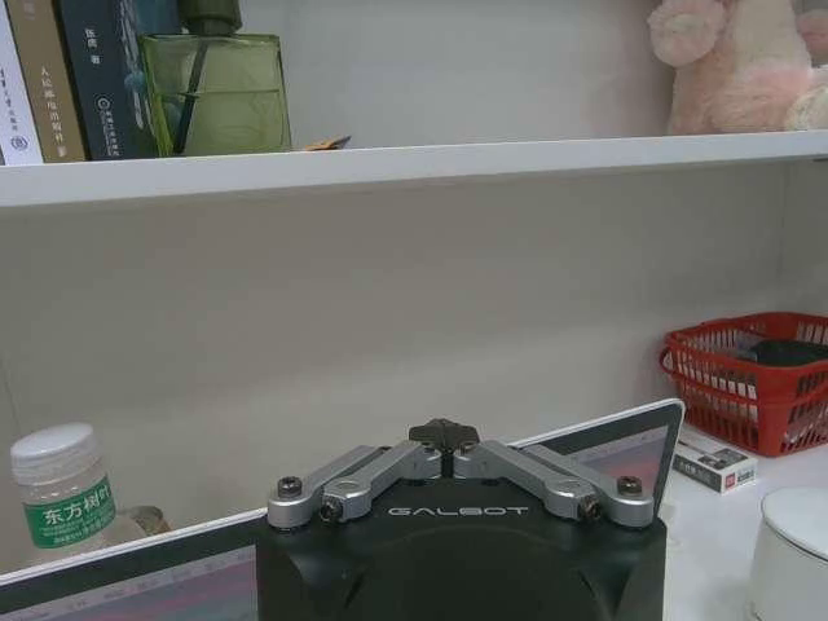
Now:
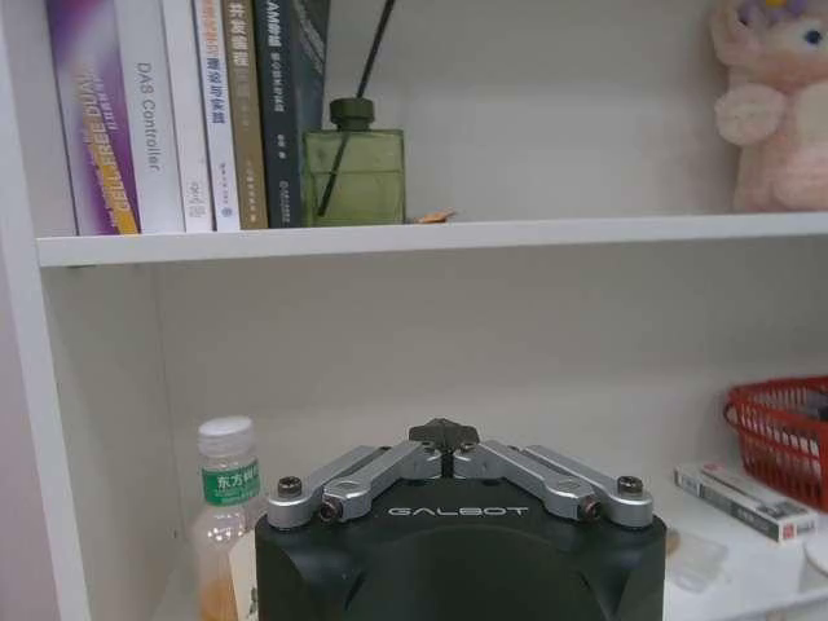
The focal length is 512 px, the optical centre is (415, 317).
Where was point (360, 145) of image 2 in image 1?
[224, 56]
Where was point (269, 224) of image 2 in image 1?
[90, 158]
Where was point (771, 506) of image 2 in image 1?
[713, 456]
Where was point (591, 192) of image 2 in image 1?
[517, 124]
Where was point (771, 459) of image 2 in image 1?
[708, 405]
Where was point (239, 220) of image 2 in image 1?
[41, 154]
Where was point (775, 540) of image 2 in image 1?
[717, 490]
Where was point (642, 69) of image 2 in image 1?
out of view
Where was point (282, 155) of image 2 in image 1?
[96, 60]
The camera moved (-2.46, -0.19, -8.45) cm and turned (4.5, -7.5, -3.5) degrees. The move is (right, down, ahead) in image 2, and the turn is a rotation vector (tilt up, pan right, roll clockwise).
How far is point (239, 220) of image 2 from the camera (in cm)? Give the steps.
Same point in image 1: (41, 154)
Lens distortion: small
Corrected for the turn = (41, 154) rotated by (-4.5, 7.5, 3.5) degrees = (150, 190)
Disparity in x = 150 - 239 = -89 px
Pixels from centre = 150 - 415 = -265 px
Depth = (focal length × move right - pixels from centre × move ahead) / disparity = (512 × (-2.46) - (-265) × (-8.45)) / (-89) = (-1259.52 - 2239.25) / (-89) = -3498.77 / (-89) = 39.3 cm
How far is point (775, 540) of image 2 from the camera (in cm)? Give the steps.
Same point in image 1: (717, 490)
Lens distortion: small
Corrected for the turn = (717, 490) rotated by (-4.5, 7.5, 3.5) degrees = (814, 578)
Disparity in x = 814 - 775 = 39 px
Pixels from centre = 814 - 415 = 399 px
Depth = (focal length × move right - pixels from centre × move ahead) / disparity = (512 × (-2.46) - 399 × (-8.45)) / 39 = (-1259.52 - (-3371.55)) / 39 = 2112.03 / 39 = 54.2 cm
